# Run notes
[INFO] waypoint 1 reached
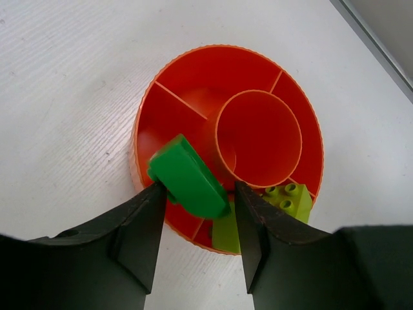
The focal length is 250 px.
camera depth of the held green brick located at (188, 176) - 130 mm
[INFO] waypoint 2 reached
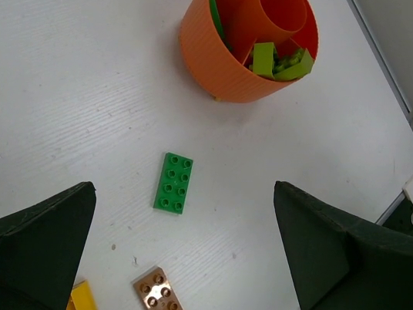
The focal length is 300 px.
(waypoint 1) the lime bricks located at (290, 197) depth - 178 mm
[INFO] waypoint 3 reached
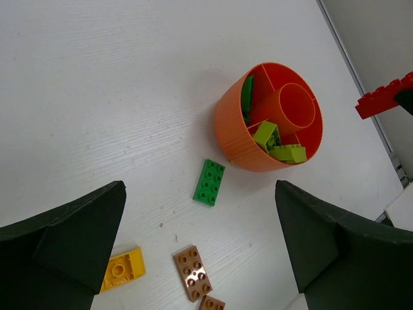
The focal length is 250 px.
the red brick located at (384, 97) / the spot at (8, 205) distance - 426 mm
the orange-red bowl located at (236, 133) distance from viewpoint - 329 mm
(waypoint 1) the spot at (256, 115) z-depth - 180 mm
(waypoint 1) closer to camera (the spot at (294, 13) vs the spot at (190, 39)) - the spot at (190, 39)
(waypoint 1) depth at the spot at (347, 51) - 369 mm
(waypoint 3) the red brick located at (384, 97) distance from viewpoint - 277 mm
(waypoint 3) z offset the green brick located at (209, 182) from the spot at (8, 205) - 102 mm
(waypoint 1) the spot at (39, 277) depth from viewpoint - 46 mm
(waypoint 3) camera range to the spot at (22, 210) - 271 mm
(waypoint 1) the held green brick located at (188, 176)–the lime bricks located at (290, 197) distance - 85 mm
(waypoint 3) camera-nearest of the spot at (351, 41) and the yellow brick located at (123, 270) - the yellow brick located at (123, 270)
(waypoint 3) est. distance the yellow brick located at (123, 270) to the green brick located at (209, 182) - 159 mm
